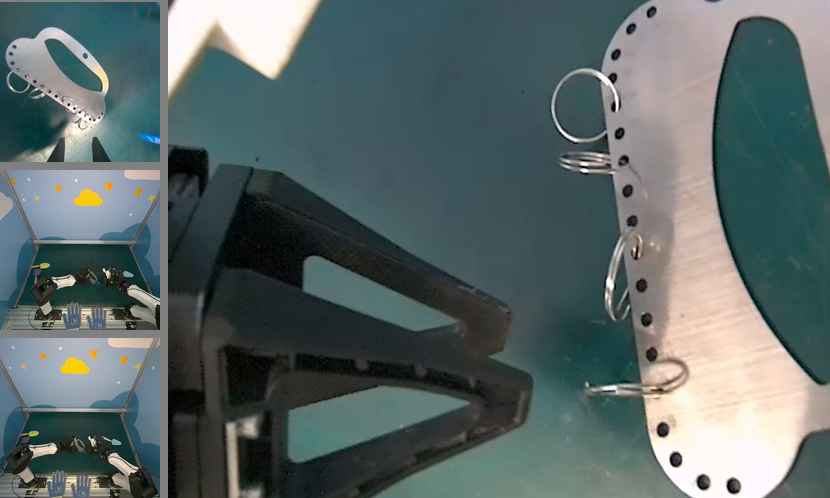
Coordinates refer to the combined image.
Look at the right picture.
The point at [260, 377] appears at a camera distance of 145 mm.
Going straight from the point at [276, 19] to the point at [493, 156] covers 149 mm.
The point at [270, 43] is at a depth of 123 mm.
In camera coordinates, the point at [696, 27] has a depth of 212 mm.
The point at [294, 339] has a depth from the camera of 144 mm.
